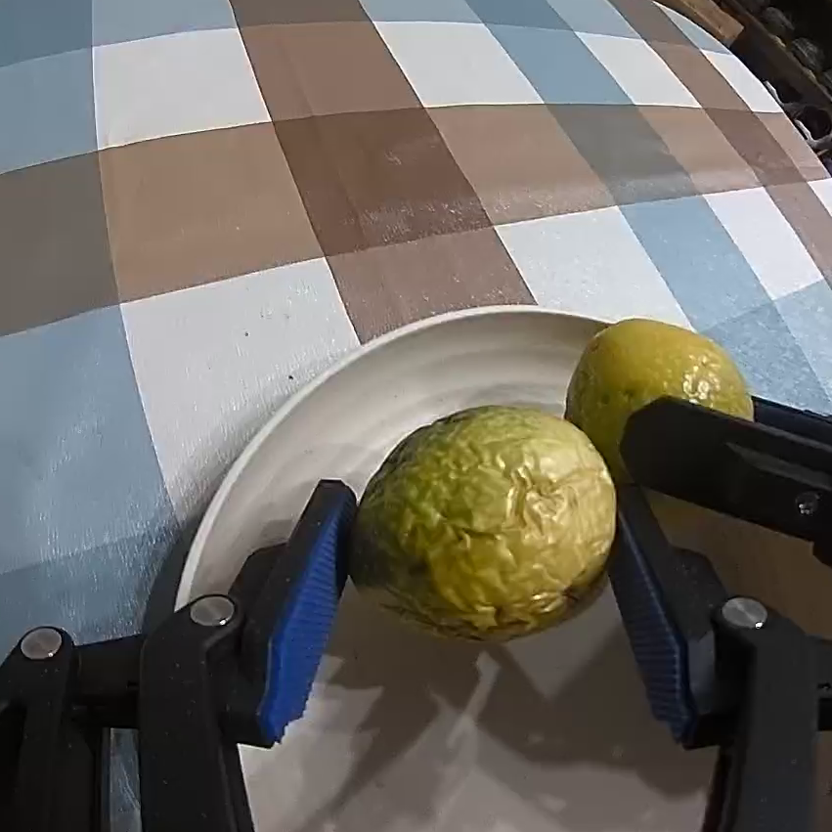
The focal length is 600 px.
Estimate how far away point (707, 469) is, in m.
0.114
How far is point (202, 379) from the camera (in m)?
0.152
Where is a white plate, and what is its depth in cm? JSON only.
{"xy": [474, 822], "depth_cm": 11.5}
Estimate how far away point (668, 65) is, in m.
0.357
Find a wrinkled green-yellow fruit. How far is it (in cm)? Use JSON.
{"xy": [485, 522], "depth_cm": 9.3}
